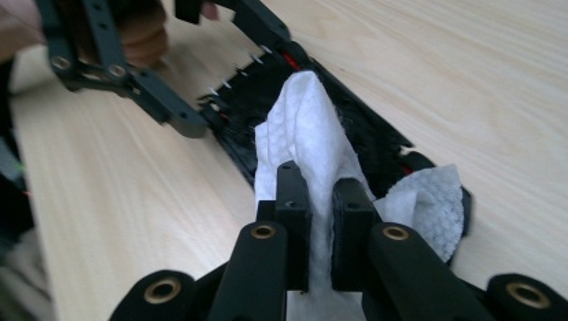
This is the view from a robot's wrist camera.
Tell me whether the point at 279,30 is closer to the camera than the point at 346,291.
no
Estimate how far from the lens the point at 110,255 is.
In this image, the depth of the point at 110,255 is roughly 16.8 centimetres.
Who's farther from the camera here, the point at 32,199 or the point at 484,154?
Measured from the camera, the farther of the point at 32,199 and the point at 484,154 is the point at 32,199.
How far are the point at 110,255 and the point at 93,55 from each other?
The Euclidean distance from the point at 110,255 to the point at 93,55 measures 11.0 centimetres.
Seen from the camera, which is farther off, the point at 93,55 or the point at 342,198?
In this photo, of the point at 93,55 and the point at 342,198, the more distant one is the point at 93,55.
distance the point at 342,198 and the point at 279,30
The vector from the point at 342,198 to the point at 279,30 has a length of 12.8 centimetres.
